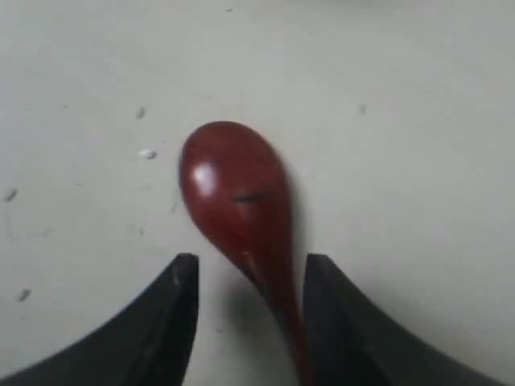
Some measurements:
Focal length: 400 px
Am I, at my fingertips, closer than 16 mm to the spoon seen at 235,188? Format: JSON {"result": false}
